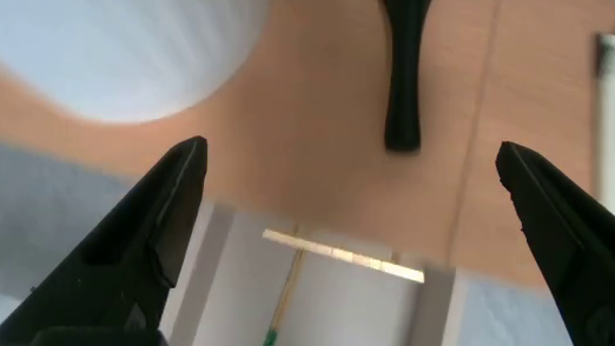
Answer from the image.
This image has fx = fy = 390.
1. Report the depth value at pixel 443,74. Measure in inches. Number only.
10.1
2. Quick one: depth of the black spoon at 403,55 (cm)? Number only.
24.8
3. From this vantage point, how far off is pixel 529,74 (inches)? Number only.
10.1
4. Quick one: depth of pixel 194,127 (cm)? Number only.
24.6
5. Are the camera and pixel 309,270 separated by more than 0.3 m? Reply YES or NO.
YES
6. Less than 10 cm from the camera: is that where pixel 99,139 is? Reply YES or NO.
NO
